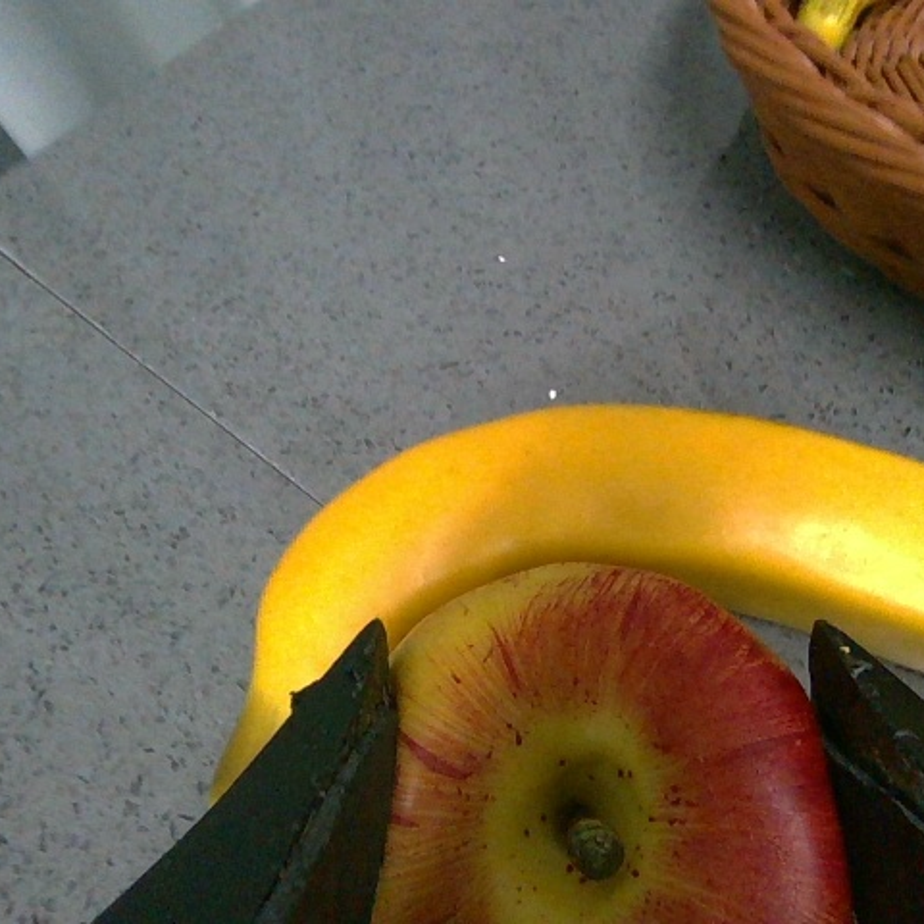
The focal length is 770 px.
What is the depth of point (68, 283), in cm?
25.5
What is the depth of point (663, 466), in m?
0.148
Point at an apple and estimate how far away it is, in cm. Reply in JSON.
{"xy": [615, 759], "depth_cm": 8.4}
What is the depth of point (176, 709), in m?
0.176
